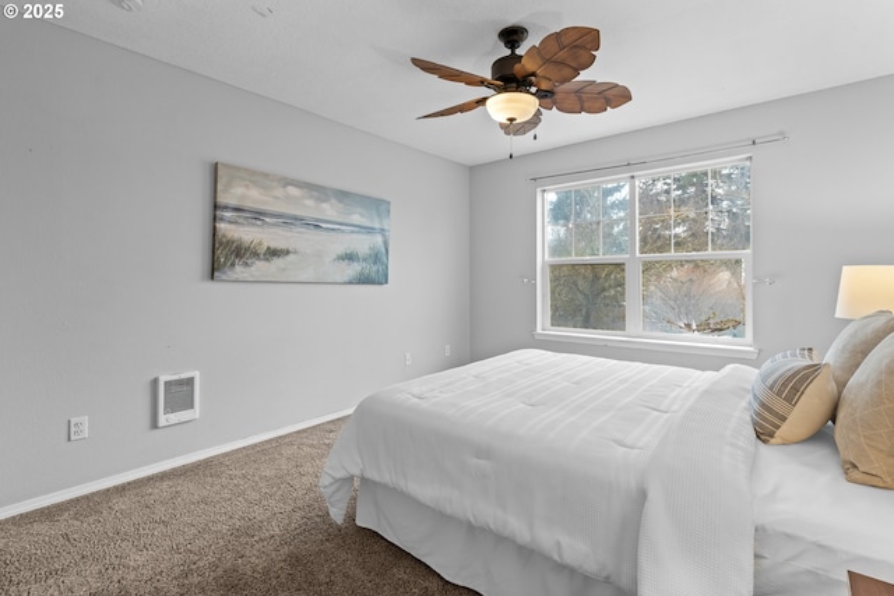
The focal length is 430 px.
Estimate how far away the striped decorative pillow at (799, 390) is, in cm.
131.1
